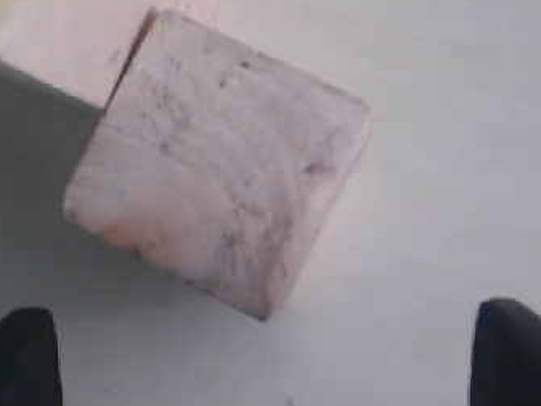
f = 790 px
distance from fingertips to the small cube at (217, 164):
0.03m
